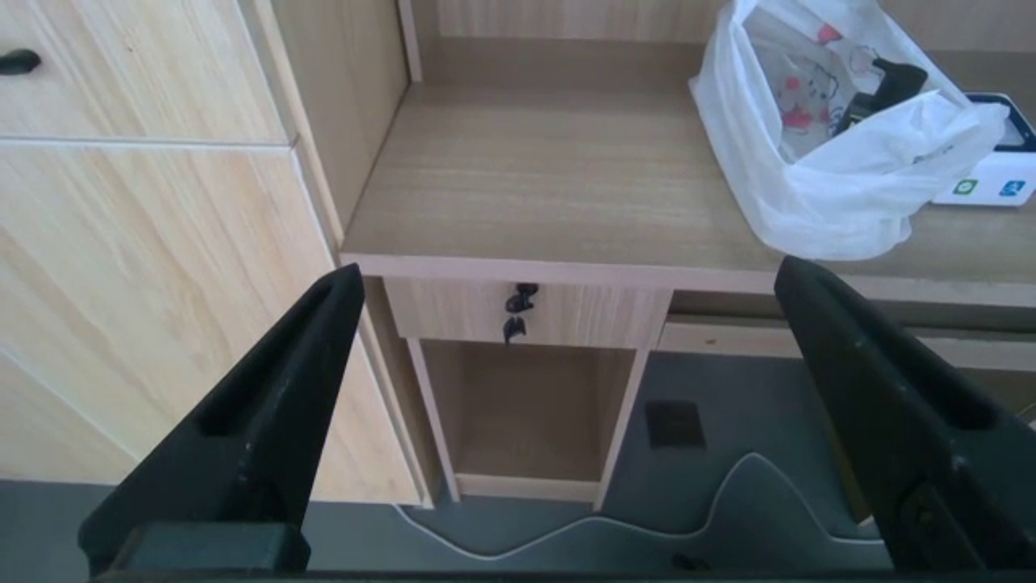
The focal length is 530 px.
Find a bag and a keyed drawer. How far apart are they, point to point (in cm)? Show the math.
Bag: pixel (829, 191), depth ≈ 40.8 cm
Keyed drawer: pixel (594, 316), depth ≈ 52.1 cm
Gap across the image ≈ 19.4 cm
Depth gap = 52.1 - 40.8 = 11.3 cm
Distance = √(gap across the image² + depth gap²) = √(19.4² + 11.3²) = 22.5 cm
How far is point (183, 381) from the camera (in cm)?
61.4
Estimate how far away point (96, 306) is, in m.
0.519
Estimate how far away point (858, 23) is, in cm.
54.3
